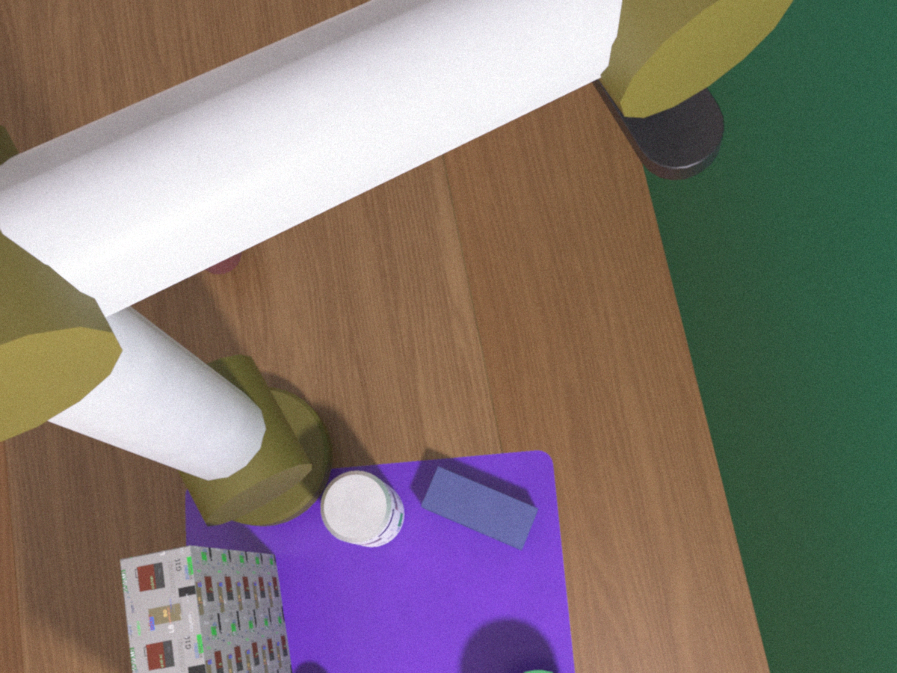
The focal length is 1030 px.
> Kindly provide the distance between the block located at (479, 508) and the can located at (362, 509). Answer in a sentence.
From the block located at (479, 508) to the can located at (362, 509) it is 13.6 cm.
> Need depth of the block located at (479, 508) from the camera. Answer in a sentence.
Along the camera's viewing axis, the block located at (479, 508) is 102.8 cm out.
> How far off is the can located at (362, 509) from whoever took this picture? Answer in a sentence.
Seen from the camera, the can located at (362, 509) lies at a depth of 95.0 cm.
> Say whether the point at (332, 234) sits closer to the lens than the point at (300, 57) does. Write 1 for yes and 0 for no.
0
> Tell me if the point at (800, 104) is nearer to the camera than 200 cm. Write 1 for yes and 0 for no.
1
